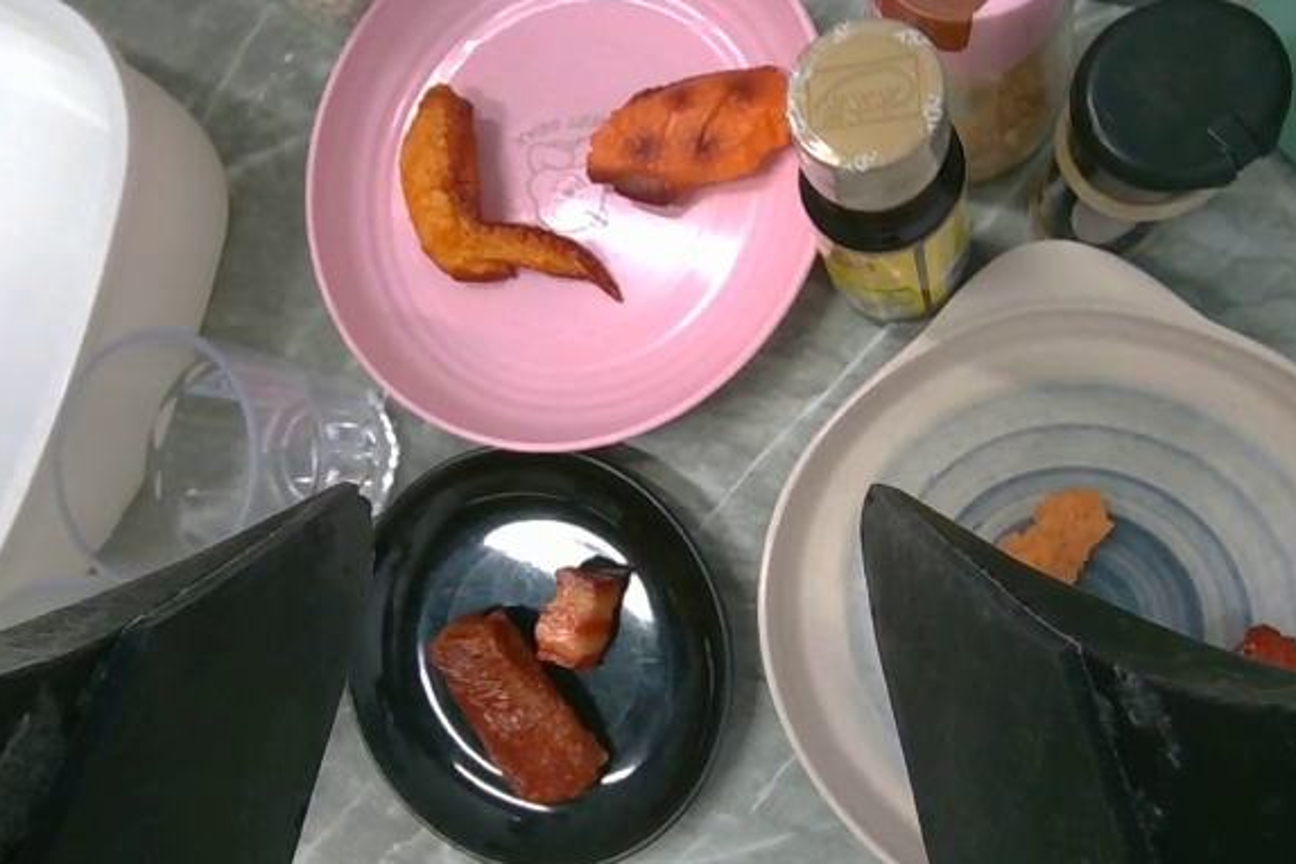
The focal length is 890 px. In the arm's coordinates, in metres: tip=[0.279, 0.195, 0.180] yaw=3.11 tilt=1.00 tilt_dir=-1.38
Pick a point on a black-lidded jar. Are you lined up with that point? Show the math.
Black-lidded jar: at (1179, 102)
Going straight down, the gripper lands at: (779, 486)
Gap right in the image ~ 0.100 m
Gap up in the image ~ 0.080 m
Image right, in the arm's axes = (cos(yaw), sin(yaw)) = (cos(3.11), sin(3.11)) = (-1.000, 0.032)
Image up, in the arm's axes = (-sin(yaw), cos(yaw)) = (-0.032, -1.000)
Move = gap right * image right + gap up * image up = 0.100 * (-1.000, 0.032) + 0.080 * (-0.032, -1.000) = (-0.103, -0.077) m
Target = tip + move = (0.279, 0.195) + (-0.103, -0.077) = (0.176, 0.118) m
Length of the move = sqrt((-0.103)**2 + (-0.077)**2) = 0.129 m
Lined up (within 0.02 m)? 0.129 >= 0.02, so no
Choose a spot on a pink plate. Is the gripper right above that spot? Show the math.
Pink plate: at (571, 1)
Going straight down, the gripper lands at: (779, 486)
Gap right in the image ~ -0.079 m
Gap up in the image ~ 0.180 m
Image right, in the arm's axes = (cos(yaw), sin(yaw)) = (cos(3.11), sin(3.11)) = (-1.000, 0.032)
Image up, in the arm's axes = (-sin(yaw), cos(yaw)) = (-0.032, -1.000)
Move = gap right * image right + gap up * image up = -0.079 * (-1.000, 0.032) + 0.180 * (-0.032, -1.000) = (0.073, -0.183) m
Target = tip + move = (0.279, 0.195) + (0.073, -0.183) = (0.352, 0.012) m
Length of the move = sqrt(0.073**2 + (-0.183)**2) = 0.197 m
Lined up (within 0.02 m)? 0.197 >= 0.02, so no
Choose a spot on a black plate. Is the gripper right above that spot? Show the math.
Black plate: at (476, 539)
Going straight down, the gripper lands at: (779, 486)
Gap right in the image ~ -0.117 m
Gap up in the image ~ -0.022 m
Image right, in the arm's axes = (cos(yaw), sin(yaw)) = (cos(3.11), sin(3.11)) = (-1.000, 0.032)
Image up, in the arm's axes = (-sin(yaw), cos(yaw)) = (-0.032, -1.000)
Move = gap right * image right + gap up * image up = -0.117 * (-1.000, 0.032) + (-0.022) * (-0.032, -1.000) = (0.118, 0.018) m
Target = tip + move = (0.279, 0.195) + (0.118, 0.018) = (0.397, 0.213) m
Length of the move = sqrt(0.118**2 + 0.018**2) = 0.119 m
Lined up (within 0.02 m)? 0.119 >= 0.02, so no
